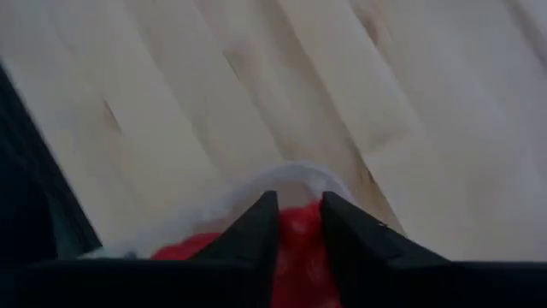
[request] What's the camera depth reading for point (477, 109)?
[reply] 7.1 inches
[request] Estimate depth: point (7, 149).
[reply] 7.7 inches
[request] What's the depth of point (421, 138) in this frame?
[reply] 7.2 inches
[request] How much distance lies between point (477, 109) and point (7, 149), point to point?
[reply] 12.8 inches
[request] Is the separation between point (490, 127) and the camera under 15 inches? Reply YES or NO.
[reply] YES
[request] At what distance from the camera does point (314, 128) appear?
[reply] 7.4 inches
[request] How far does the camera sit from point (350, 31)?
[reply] 7.2 inches
